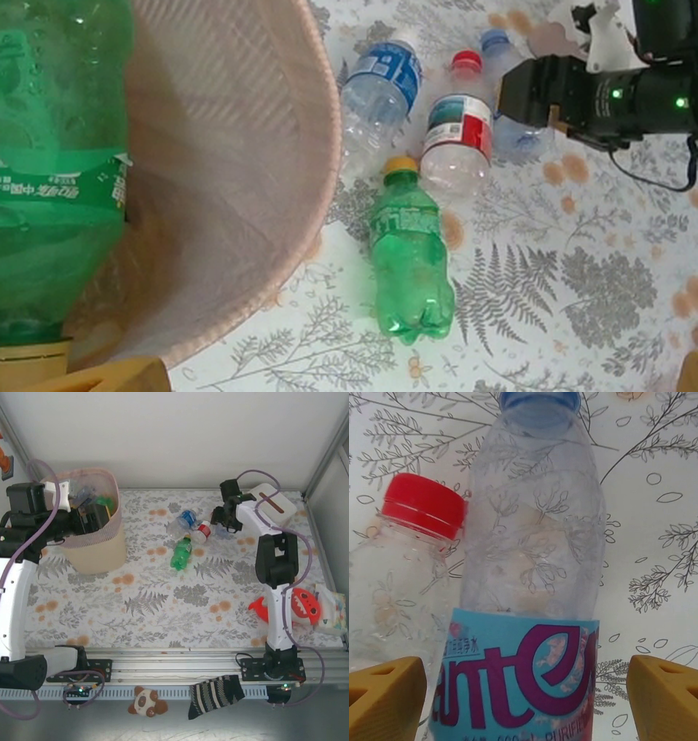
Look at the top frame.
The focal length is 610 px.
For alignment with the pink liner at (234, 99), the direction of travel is left.
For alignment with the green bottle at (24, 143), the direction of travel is left.
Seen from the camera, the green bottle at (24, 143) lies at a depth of 19.1 centimeters.
